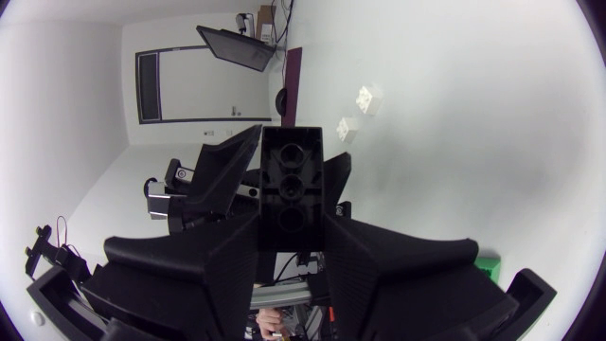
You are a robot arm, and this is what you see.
1. If you measured from the camera, would point column 299, row 15 or point column 222, row 50 be closer?
point column 299, row 15
2. If you measured from the camera, would point column 130, row 136 or point column 130, row 58 be closer?
point column 130, row 58
3. If you measured from the camera, would point column 428, row 101 or point column 118, row 124 be closer?
point column 428, row 101
